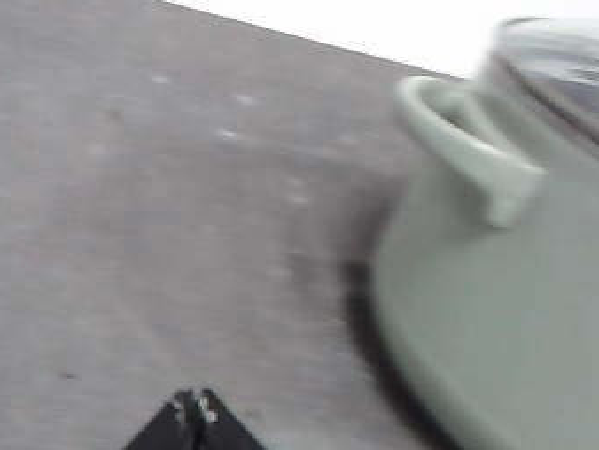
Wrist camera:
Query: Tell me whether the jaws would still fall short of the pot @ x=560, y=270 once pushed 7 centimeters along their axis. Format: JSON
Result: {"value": true}
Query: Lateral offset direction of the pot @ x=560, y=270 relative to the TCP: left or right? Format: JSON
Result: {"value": "right"}
